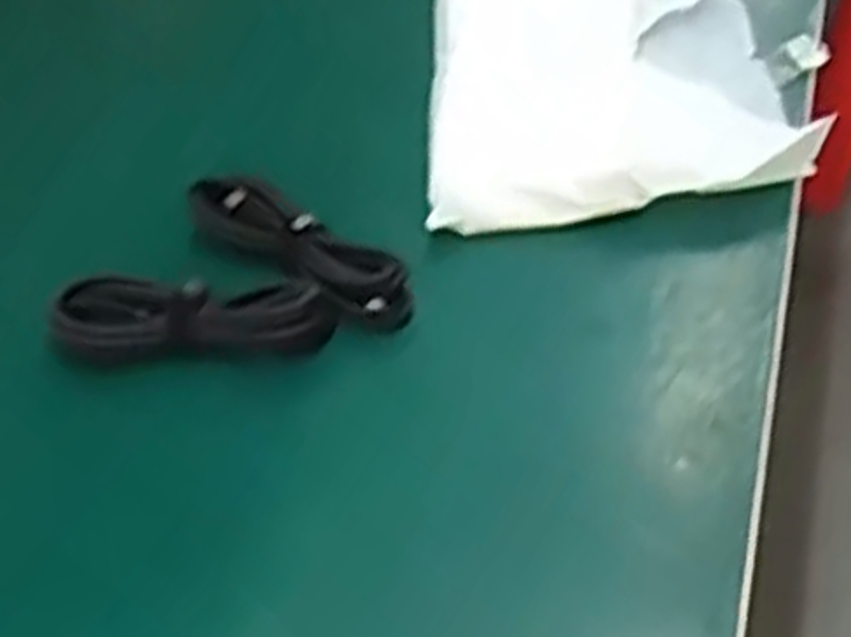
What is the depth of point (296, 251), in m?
0.511
